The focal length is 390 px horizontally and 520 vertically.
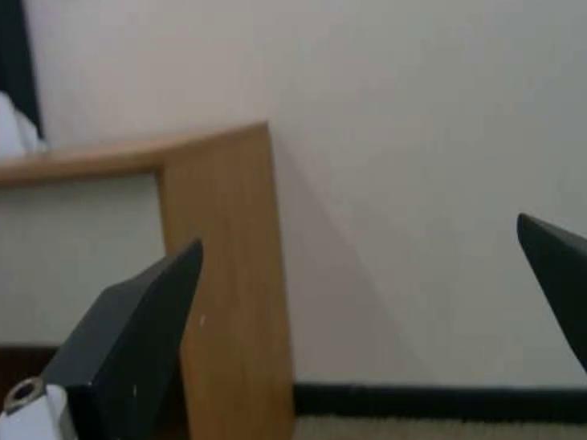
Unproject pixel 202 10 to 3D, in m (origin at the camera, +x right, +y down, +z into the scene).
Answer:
(-0.161, -0.282, 0.704)

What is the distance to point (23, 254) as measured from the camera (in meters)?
0.473

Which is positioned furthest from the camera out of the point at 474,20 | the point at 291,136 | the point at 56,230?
the point at 291,136

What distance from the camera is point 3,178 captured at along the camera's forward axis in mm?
444

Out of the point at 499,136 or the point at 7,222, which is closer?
the point at 7,222

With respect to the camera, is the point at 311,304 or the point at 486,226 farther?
the point at 311,304

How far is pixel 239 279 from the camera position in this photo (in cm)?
57.1

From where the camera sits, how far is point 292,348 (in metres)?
0.784

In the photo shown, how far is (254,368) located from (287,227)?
0.210m

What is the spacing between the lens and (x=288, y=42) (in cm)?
67.1

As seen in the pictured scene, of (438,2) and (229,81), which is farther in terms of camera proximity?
(229,81)

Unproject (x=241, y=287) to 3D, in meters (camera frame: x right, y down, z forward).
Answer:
(-0.074, 0.072, 0.575)

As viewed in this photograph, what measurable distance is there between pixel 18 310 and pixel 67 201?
0.138m

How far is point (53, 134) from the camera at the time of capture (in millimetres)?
837

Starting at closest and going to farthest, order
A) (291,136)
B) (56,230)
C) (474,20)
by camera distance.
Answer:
(56,230)
(474,20)
(291,136)

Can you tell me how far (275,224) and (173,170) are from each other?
1.027 ft

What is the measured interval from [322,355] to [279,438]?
5.44 inches

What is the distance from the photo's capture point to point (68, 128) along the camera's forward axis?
824 mm

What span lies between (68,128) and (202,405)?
0.584 metres

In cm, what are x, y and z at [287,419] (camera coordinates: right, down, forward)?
(-1.1, 28.2, 74.9)

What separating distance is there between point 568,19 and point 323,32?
0.383m

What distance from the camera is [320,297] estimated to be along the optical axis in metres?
0.745

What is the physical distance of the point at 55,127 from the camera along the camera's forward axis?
833 mm
